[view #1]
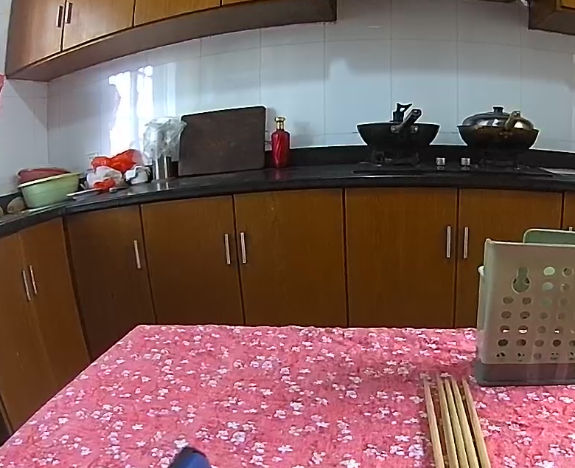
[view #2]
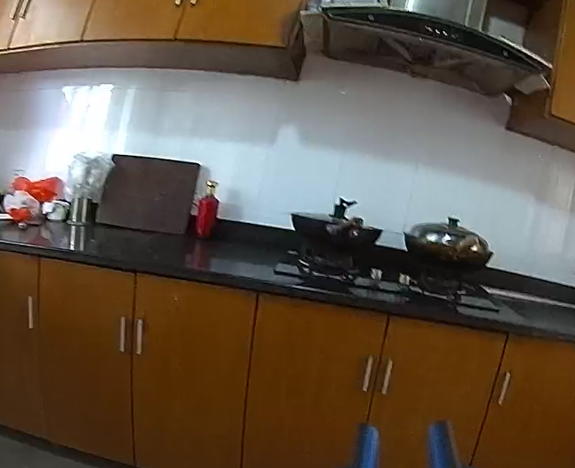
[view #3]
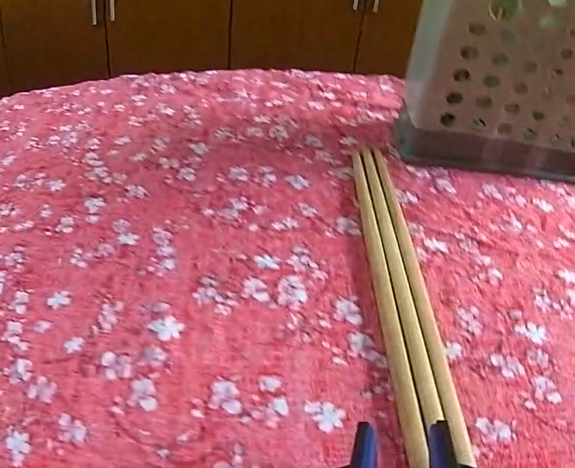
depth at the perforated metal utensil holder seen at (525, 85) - 0.22 m
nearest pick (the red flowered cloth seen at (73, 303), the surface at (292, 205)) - the red flowered cloth seen at (73, 303)
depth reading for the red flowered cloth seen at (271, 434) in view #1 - 0.34 m
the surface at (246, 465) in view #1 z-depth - 0.31 m
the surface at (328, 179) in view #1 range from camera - 1.49 m
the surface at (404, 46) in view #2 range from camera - 1.45 m
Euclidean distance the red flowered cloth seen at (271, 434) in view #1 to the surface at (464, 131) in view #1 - 1.57 m
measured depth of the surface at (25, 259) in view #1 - 1.47 m
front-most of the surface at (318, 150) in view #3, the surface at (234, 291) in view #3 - the surface at (234, 291) in view #3
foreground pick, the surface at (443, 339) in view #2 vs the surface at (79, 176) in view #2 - the surface at (443, 339) in view #2
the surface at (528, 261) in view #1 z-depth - 0.35 m
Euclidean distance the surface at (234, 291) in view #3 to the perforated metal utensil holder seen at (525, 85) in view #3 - 0.19 m
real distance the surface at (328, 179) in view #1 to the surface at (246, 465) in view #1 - 1.24 m
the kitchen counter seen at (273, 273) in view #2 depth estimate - 1.36 m
